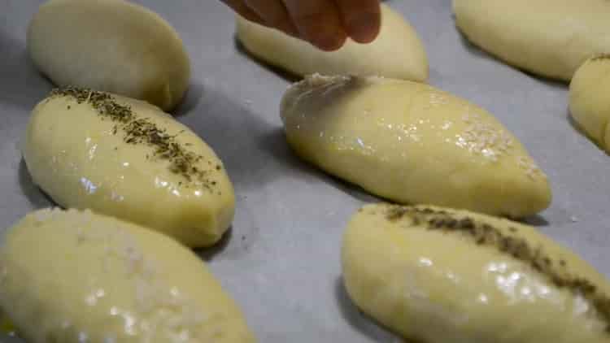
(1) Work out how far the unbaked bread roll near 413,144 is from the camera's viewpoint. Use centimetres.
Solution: Approximately 37.9 centimetres.
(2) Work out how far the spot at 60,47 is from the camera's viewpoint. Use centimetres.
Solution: Approximately 43.2 centimetres.
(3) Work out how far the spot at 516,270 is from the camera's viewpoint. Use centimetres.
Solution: Approximately 31.7 centimetres.
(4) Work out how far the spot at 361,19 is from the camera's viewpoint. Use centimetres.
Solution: Approximately 37.9 centimetres.
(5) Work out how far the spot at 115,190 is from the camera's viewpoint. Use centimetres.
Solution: Approximately 35.4 centimetres.
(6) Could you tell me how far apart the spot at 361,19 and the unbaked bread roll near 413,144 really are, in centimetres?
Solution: They're about 4.8 centimetres apart.
